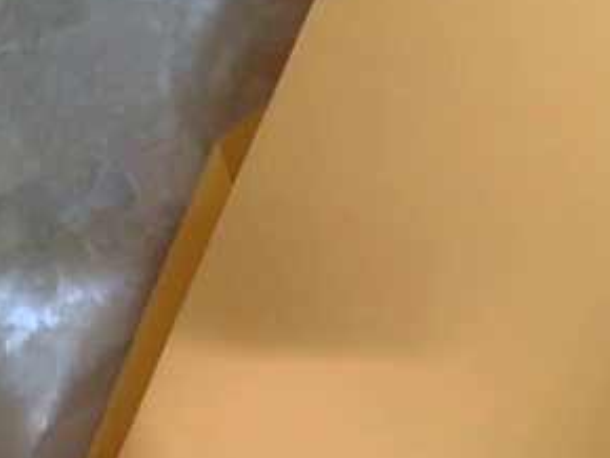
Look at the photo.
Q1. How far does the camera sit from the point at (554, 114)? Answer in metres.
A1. ~0.115 m

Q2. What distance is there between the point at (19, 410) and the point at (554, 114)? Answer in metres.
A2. ~0.080 m

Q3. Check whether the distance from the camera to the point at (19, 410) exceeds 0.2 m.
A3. No

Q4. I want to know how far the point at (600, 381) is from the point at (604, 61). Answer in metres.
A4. ~0.049 m

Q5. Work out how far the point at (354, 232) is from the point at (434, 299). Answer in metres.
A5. ~0.016 m

